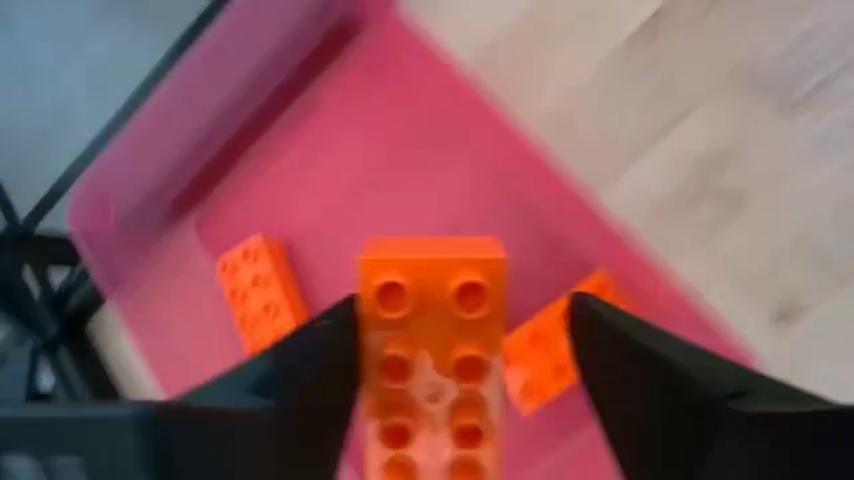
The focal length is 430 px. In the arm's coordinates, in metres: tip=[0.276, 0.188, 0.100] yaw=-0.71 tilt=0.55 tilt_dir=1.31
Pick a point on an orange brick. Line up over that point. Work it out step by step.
Orange brick: at (430, 350)
Where the gripper would land: (470, 320)
Error right in the image ≈ -0.007 m
Error up in the image ≈ -0.006 m
Image right, in the arm's axes = (cos(yaw), sin(yaw)) = (cos(-0.71), sin(-0.71)) = (0.758, -0.652)
Image up, in the arm's axes = (-sin(yaw), cos(yaw)) = (0.652, 0.758)
Move = error right × image right + error up × image up = -0.007 × (0.758, -0.652) + (-0.006) × (0.652, 0.758) = (-0.009, 0.000) m
Target = tip + move = (0.276, 0.188) + (-0.009, 0.000) = (0.267, 0.188) m
Length of the move = √((-0.009)² + 0.000²) = 0.009 m
Lined up to begin with (within 0.02 m)? 0.009 < 0.02, so yes
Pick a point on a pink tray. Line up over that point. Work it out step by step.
Pink tray: at (399, 159)
Where the gripper would land: (470, 320)
Error right in the image ≈ -0.057 m
Error up in the image ≈ 0.084 m
Image right, in the arm's axes = (cos(yaw), sin(yaw)) = (cos(-0.71), sin(-0.71)) = (0.758, -0.652)
Image up, in the arm's axes = (-sin(yaw), cos(yaw)) = (0.652, 0.758)
Move = error right × image right + error up × image up = -0.057 × (0.758, -0.652) + 0.084 × (0.652, 0.758) = (0.012, 0.101) m
Target = tip + move = (0.276, 0.188) + (0.012, 0.101) = (0.288, 0.289) m
Length of the move = √(0.012² + 0.101²) = 0.102 m
Lined up to begin with (within 0.02 m)? 0.102 ≥ 0.02, so no
